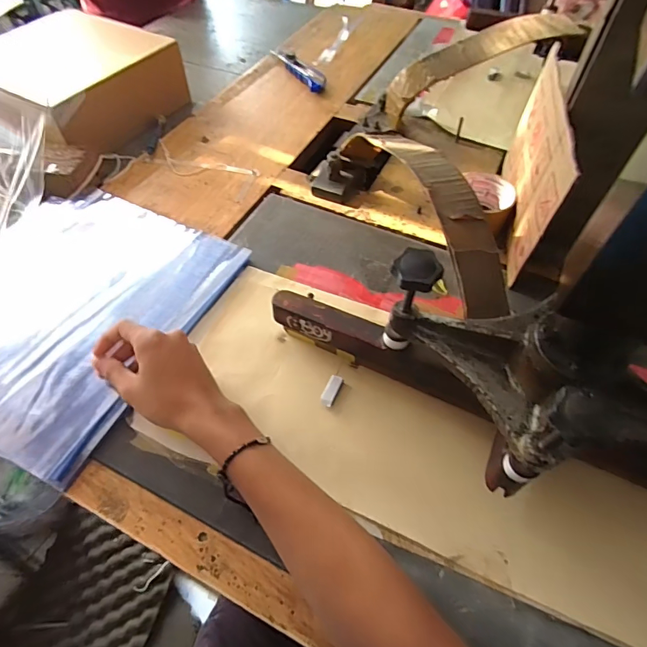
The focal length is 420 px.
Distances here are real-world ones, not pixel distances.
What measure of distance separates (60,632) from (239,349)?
1020 mm

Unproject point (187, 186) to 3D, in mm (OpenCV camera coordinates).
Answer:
(-199, -200, 619)

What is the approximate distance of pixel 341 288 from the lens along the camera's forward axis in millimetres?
498

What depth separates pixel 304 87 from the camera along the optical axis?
788 millimetres

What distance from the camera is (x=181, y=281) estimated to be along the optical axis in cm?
48.7

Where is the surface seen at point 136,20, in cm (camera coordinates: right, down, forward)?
(-47.5, -76.9, 107.0)

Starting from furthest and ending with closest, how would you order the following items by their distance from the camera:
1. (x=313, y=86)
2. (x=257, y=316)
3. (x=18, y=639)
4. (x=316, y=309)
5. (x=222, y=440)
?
(x=18, y=639)
(x=313, y=86)
(x=257, y=316)
(x=316, y=309)
(x=222, y=440)

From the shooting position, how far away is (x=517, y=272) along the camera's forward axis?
1.553 ft

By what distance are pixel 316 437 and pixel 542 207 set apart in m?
0.32

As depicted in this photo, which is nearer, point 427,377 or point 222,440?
point 222,440

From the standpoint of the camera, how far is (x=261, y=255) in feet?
1.73

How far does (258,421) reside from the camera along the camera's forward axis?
393mm

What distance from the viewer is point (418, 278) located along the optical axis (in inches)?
11.34

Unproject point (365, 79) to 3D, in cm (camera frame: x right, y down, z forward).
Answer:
(8.0, -46.6, 80.6)

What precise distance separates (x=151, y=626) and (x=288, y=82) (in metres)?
1.23

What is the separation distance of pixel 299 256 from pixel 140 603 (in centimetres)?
97.5

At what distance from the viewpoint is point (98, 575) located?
1.03 m

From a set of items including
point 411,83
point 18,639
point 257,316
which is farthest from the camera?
point 18,639

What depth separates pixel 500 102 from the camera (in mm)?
762

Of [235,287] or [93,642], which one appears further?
[93,642]

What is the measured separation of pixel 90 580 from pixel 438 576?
1.05 metres

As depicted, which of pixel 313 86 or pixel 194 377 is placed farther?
pixel 313 86

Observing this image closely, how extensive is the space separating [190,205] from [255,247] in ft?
0.45
